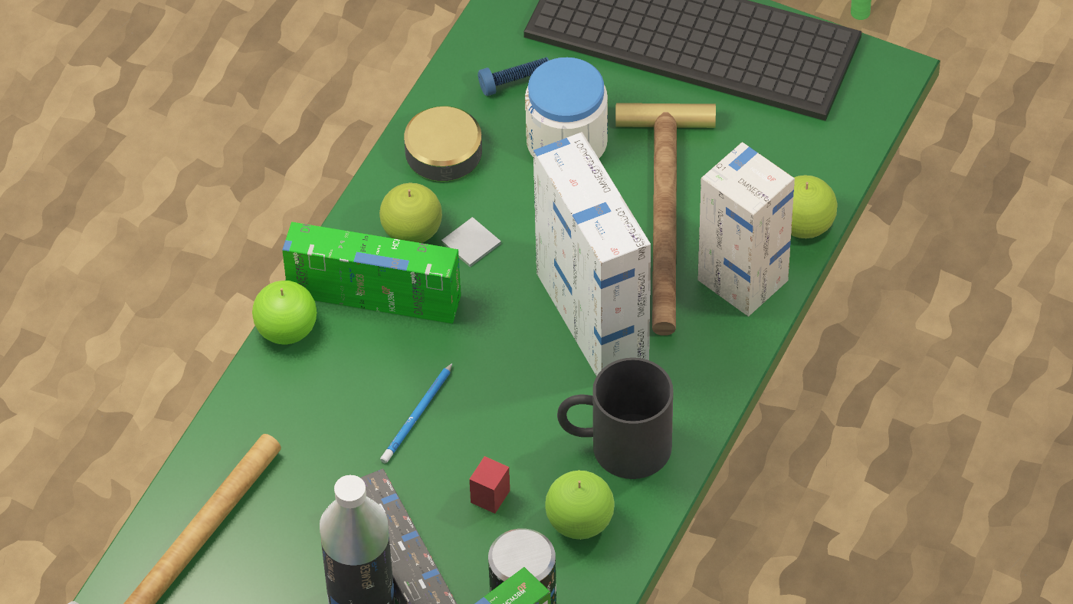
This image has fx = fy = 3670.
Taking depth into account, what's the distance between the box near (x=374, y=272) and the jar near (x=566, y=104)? 0.29 m
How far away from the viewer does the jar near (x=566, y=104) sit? 3.97 m
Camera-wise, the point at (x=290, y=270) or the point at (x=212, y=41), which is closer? The point at (x=290, y=270)
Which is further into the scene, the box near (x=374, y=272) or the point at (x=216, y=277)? The point at (x=216, y=277)
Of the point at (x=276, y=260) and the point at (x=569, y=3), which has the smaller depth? The point at (x=569, y=3)
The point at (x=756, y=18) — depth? 4.14 m
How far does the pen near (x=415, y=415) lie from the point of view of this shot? 3.84 m
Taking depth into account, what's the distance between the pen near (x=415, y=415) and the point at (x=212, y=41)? 1.51 m
